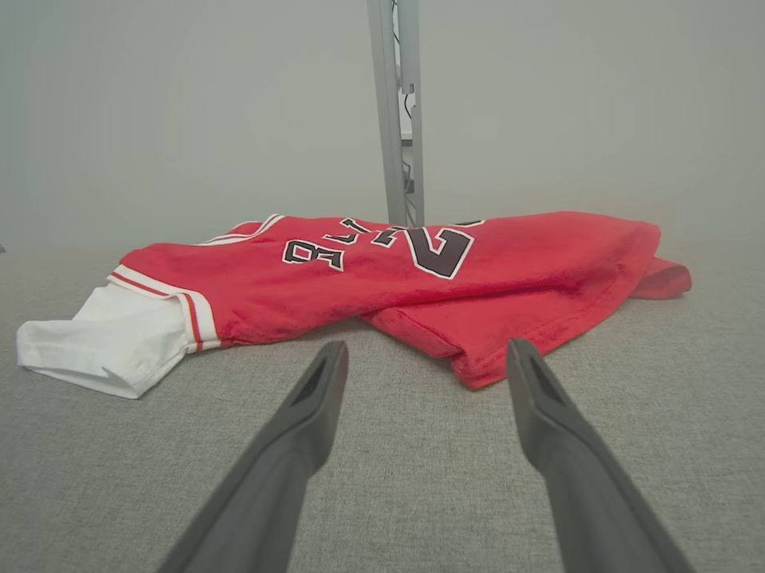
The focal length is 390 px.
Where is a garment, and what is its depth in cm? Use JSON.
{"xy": [465, 285], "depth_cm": 27.3}
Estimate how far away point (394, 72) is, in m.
0.638
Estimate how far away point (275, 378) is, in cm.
24.1
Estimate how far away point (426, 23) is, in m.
0.595
